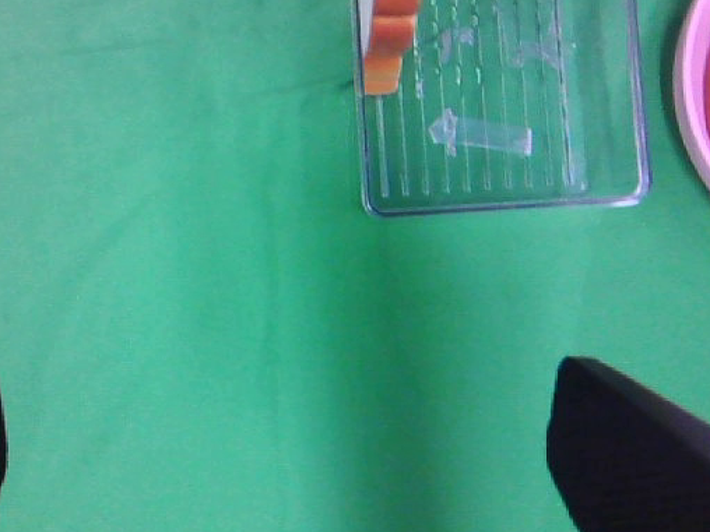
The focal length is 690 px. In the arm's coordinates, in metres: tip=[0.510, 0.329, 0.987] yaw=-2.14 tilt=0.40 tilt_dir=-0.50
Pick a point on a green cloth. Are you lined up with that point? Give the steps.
Green cloth: pixel (273, 388)
Going straight down, the gripper lands at: (280, 306)
Gap right in the image ≈ -0.004 m
Gap up in the image ≈ -0.044 m
Image right, in the arm's axes = (cos(yaw), sin(yaw)) = (cos(-2.14), sin(-2.14)) = (-0.539, -0.842)
Image up, in the arm's axes = (-sin(yaw), cos(yaw)) = (0.842, -0.539)
Move = gap right * image right + gap up * image up = -0.004 * (-0.539, -0.842) + (-0.044) * (0.842, -0.539) = (-0.035, 0.027) m
New position = tip + move = (0.510, 0.329) + (-0.035, 0.027) = (0.475, 0.356) m
Length of the move = sqrt((-0.035)^2 + 0.027^2) = 0.044 m
Lined up (within 0.02 m)? 0.044 >= 0.02, so no
